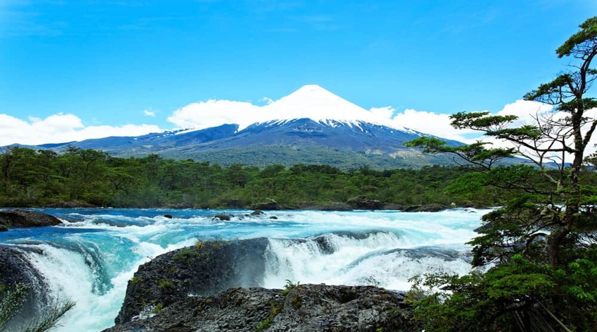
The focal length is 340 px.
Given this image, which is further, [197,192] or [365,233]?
[197,192]

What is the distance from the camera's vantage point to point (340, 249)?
1316cm

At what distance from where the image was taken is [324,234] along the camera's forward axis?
13.8 meters

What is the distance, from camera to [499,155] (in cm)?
450

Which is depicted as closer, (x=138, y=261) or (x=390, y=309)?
(x=390, y=309)

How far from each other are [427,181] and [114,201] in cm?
3950

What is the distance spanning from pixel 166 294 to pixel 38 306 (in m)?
2.99

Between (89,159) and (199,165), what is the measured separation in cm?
1359

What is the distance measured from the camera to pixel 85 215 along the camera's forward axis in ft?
68.7

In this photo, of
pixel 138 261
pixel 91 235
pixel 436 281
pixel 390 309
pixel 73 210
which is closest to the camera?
pixel 436 281

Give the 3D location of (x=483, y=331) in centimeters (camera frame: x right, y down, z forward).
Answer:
(188, 169, 347)

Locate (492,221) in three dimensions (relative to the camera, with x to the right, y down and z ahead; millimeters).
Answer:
(2673, 763, 4695)

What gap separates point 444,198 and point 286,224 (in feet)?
81.0

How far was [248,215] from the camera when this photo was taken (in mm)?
24781

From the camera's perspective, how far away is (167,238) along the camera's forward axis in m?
13.5

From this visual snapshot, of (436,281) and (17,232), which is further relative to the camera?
(17,232)

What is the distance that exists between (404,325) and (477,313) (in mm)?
1428

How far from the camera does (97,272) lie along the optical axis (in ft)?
32.1

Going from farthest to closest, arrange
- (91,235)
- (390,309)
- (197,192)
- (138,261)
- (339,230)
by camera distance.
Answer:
(197,192) → (339,230) → (91,235) → (138,261) → (390,309)

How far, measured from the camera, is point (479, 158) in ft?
14.9

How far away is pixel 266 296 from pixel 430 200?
37.1 metres

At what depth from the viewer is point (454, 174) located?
51.4 m

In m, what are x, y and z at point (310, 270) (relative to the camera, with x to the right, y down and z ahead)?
(0.38, 3.45, 11.25)
